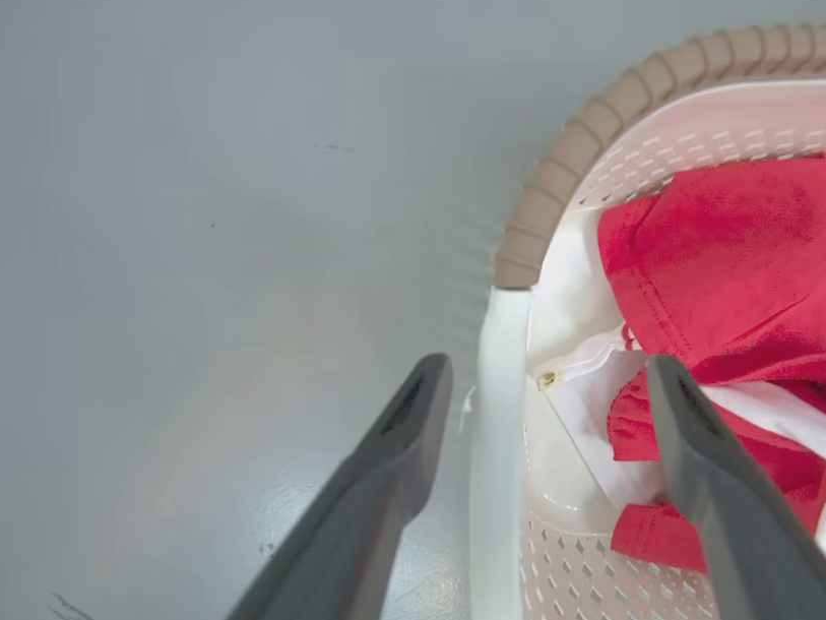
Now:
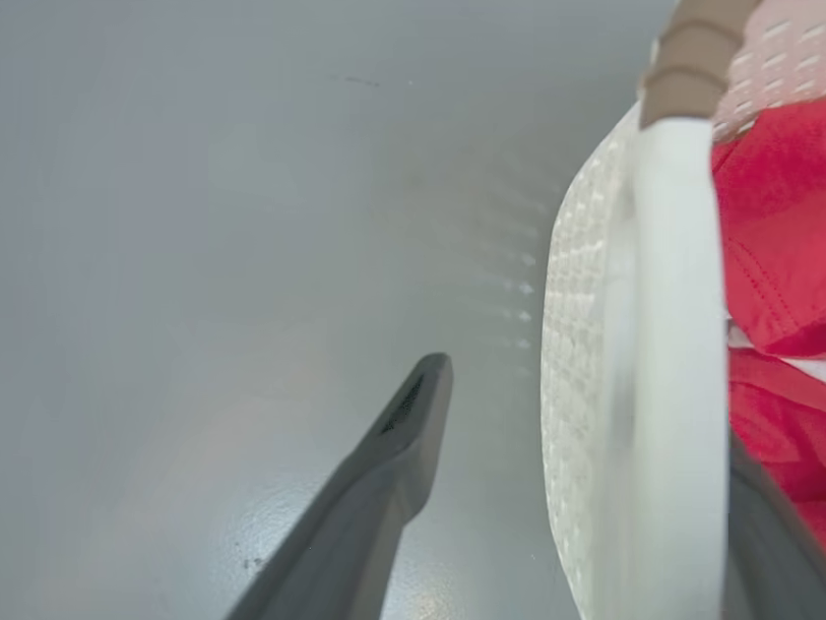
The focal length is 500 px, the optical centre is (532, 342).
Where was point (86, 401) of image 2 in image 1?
[126, 419]
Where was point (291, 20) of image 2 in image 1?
[277, 96]
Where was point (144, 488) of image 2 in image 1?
[176, 487]
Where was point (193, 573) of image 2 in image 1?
[218, 554]
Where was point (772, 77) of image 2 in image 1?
[672, 156]
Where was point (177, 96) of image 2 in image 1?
[185, 165]
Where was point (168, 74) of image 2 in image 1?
[177, 148]
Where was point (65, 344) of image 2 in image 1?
[106, 373]
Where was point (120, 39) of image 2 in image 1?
[135, 120]
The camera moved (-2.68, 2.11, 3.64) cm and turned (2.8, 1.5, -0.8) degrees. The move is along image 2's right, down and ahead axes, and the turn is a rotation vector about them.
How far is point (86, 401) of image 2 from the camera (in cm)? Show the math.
Same point in image 1: (126, 419)
Lens distortion: too large to triangulate
Estimated depth ≈ 18.1 cm
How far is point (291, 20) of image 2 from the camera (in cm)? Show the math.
Same point in image 1: (277, 96)
Lens distortion: too large to triangulate
Estimated depth ≈ 18.5 cm
